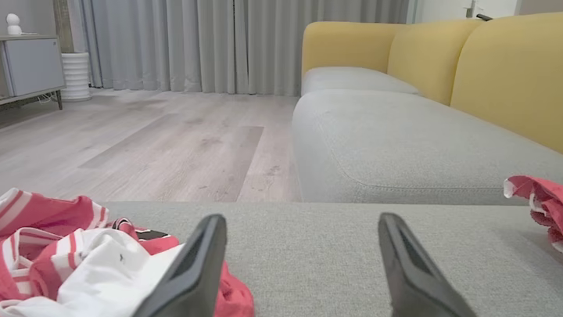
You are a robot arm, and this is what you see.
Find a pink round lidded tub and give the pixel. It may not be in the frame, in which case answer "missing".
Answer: missing
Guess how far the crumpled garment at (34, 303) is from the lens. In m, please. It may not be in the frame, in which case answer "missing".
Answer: Roughly 0.20m.
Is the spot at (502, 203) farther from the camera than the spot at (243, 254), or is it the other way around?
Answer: The spot at (502, 203).
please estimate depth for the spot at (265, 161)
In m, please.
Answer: Roughly 1.82m.
